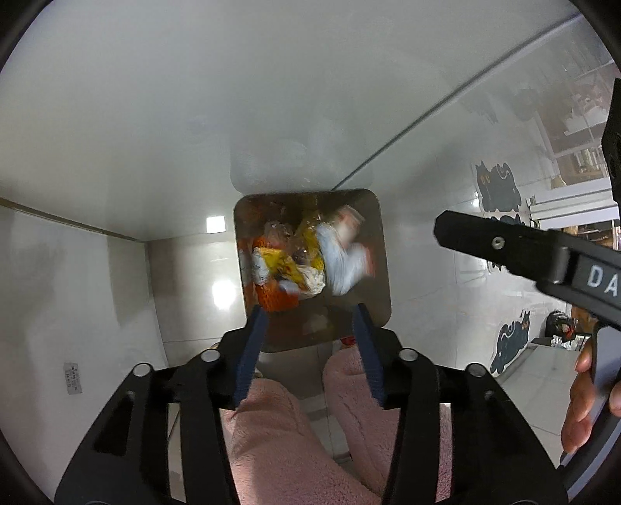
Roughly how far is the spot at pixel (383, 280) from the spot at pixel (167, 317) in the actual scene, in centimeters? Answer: 54.4 cm
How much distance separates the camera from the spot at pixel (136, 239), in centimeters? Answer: 43.0 cm
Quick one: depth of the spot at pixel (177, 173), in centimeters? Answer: 17.4 cm
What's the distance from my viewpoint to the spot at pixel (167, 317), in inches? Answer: 20.9 in
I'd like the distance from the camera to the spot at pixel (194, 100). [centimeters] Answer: 9.1 cm
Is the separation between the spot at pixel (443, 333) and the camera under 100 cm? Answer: Yes
